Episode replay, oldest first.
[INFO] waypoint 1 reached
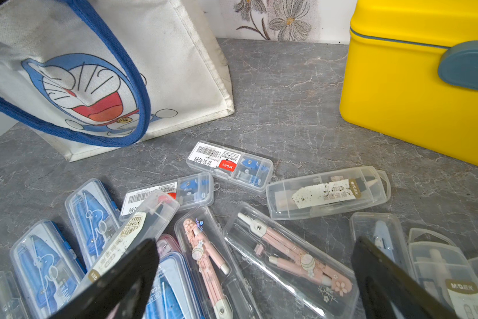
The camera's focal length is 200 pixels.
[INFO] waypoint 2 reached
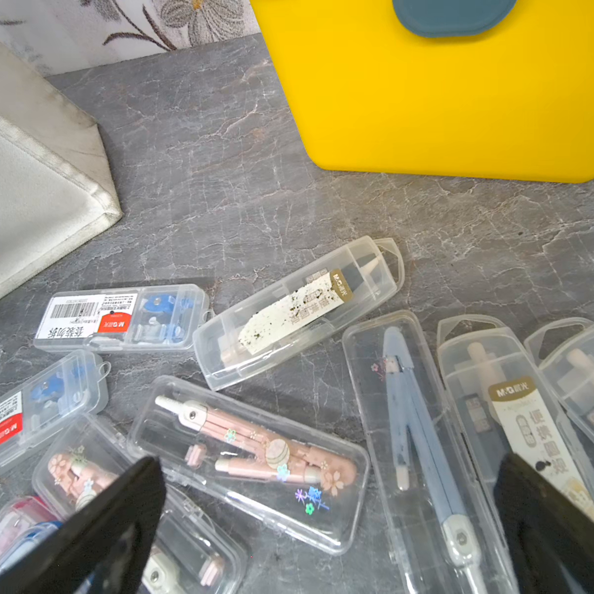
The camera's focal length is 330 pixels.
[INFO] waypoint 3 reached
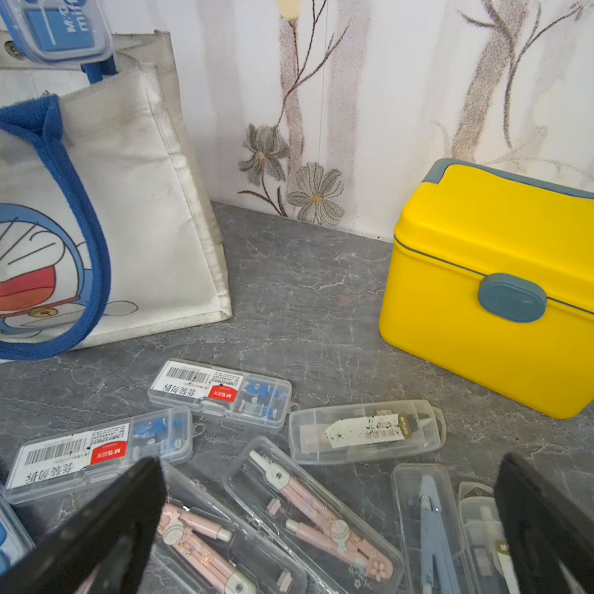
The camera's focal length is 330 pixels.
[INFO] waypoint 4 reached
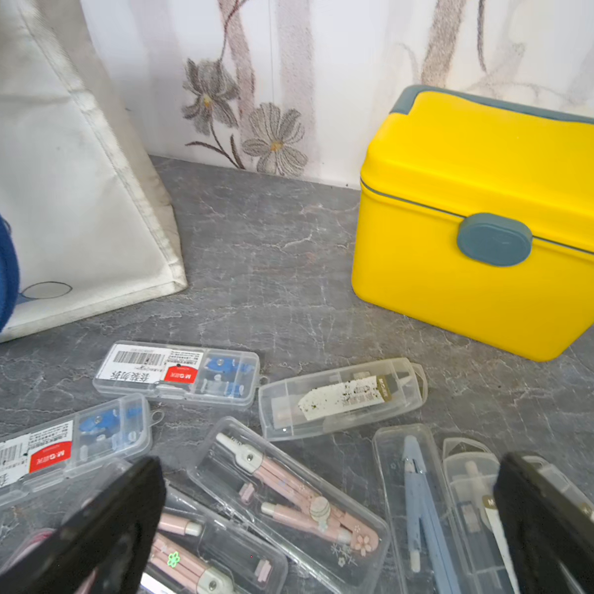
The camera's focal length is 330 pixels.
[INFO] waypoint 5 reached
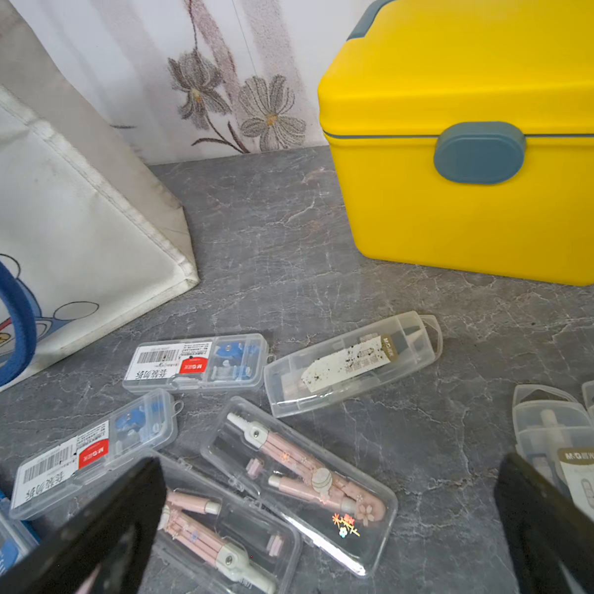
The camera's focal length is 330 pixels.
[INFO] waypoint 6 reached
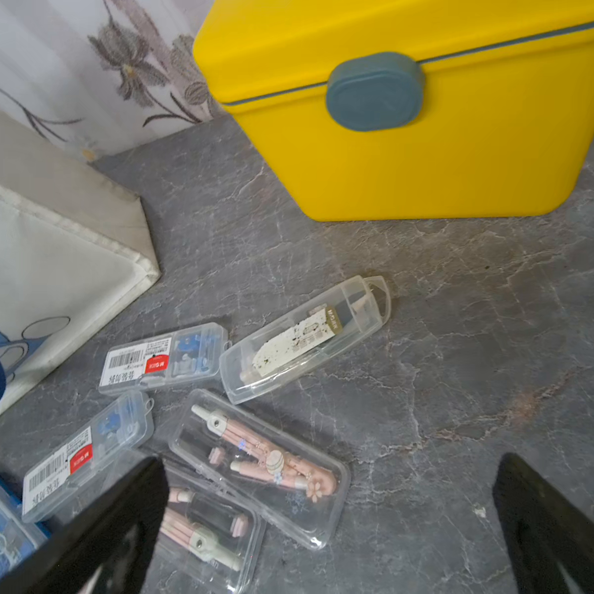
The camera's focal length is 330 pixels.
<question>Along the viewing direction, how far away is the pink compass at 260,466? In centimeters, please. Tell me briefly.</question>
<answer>Estimated at 22.6 cm.</answer>
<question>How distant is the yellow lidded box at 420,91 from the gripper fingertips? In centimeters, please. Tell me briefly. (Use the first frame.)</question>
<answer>21.1 cm, roughly.</answer>
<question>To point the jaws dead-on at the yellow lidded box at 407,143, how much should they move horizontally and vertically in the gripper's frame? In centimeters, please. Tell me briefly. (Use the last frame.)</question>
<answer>About 4.6 cm right and 7.1 cm up.</answer>
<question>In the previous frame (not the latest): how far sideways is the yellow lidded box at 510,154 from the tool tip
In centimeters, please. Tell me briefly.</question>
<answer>Looks like 9.9 cm right.</answer>
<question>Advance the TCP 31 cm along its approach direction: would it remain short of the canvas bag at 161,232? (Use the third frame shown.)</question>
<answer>no</answer>
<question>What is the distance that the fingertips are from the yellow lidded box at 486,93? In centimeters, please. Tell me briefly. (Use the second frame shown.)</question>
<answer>About 18.2 cm.</answer>
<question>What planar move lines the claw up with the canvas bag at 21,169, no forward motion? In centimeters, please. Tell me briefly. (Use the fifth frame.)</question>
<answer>Just 21.1 cm left and 5.3 cm up.</answer>
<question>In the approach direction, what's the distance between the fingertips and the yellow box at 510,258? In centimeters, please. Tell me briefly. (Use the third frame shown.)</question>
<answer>17.7 cm ahead.</answer>
